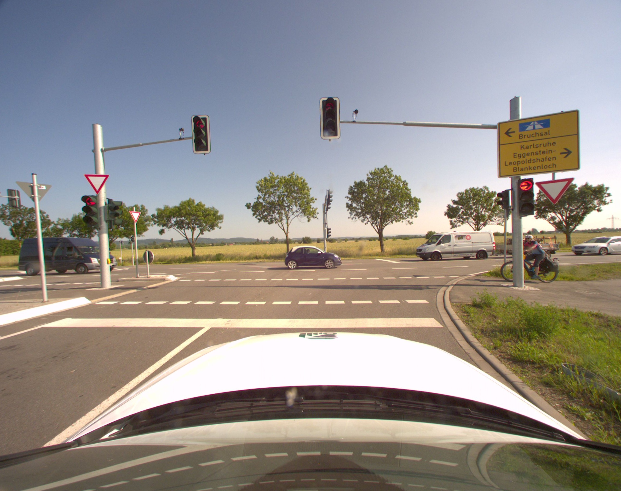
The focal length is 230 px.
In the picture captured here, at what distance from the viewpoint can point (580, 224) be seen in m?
35.2

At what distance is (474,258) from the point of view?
19147 millimetres

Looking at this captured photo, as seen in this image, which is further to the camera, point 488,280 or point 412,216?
point 412,216

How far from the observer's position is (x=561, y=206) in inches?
1294

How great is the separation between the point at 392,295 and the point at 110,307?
291 inches

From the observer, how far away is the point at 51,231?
37109 millimetres

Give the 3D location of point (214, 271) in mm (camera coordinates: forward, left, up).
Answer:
(14913, 6432, -1696)

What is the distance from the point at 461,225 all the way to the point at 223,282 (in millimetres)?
40297

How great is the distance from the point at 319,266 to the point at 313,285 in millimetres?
6244

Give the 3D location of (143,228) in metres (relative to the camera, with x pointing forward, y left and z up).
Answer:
(35.81, 26.36, 2.31)

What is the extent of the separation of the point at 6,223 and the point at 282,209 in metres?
43.9

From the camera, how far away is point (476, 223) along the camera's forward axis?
3560cm

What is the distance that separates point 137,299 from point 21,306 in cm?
231

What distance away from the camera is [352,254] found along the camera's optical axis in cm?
3435

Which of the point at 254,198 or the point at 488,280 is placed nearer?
the point at 488,280

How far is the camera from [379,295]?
6.60 meters

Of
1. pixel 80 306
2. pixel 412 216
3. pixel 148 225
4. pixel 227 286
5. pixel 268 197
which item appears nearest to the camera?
pixel 80 306

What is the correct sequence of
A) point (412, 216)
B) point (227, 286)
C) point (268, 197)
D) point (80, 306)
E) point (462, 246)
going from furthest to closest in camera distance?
point (268, 197) → point (412, 216) → point (462, 246) → point (227, 286) → point (80, 306)

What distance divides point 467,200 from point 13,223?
68.9m

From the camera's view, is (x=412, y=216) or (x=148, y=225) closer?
(x=412, y=216)

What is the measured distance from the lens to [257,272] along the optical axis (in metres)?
12.9

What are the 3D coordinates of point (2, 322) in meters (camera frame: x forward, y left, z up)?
(4.69, 6.31, -1.56)

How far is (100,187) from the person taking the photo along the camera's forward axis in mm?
8668
